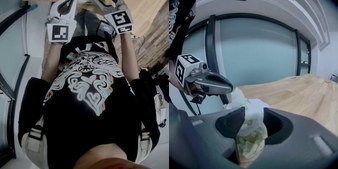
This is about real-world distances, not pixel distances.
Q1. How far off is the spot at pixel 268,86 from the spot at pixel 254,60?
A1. Roughly 519 millimeters

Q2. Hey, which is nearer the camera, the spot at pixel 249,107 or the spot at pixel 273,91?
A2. The spot at pixel 249,107

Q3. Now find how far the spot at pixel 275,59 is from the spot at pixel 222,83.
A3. Roughly 949 millimeters

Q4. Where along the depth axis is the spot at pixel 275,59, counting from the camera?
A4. Roughly 808 millimeters

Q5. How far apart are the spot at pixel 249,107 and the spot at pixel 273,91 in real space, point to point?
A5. Roughly 233 millimeters

